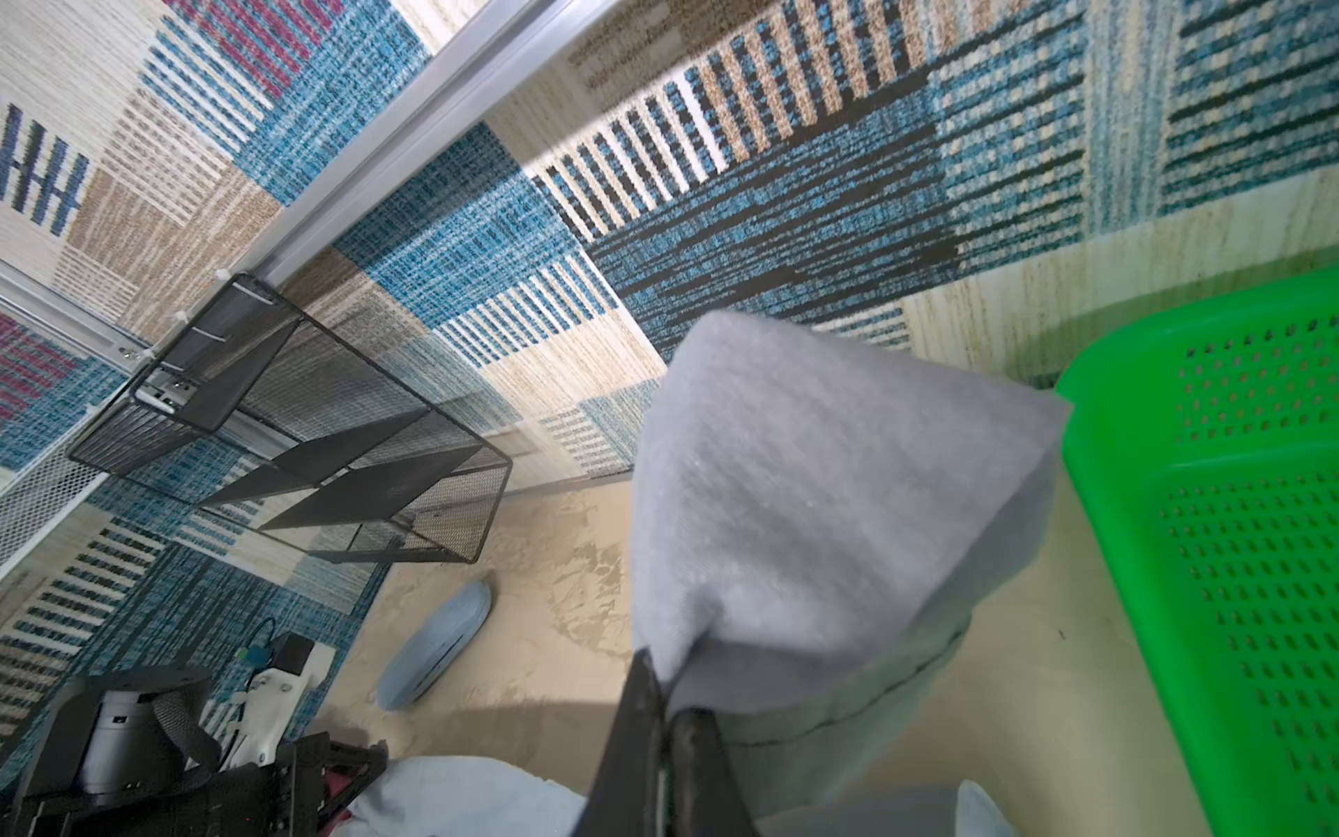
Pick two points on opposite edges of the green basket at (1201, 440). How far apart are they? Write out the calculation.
True size ≈ 22.0 cm
Opposite edges: (1198, 303), (1198, 790)
Size in the image = 790 − 303 = 487 px
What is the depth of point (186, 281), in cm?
49.5
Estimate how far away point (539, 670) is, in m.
0.47
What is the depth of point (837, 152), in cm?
29.8
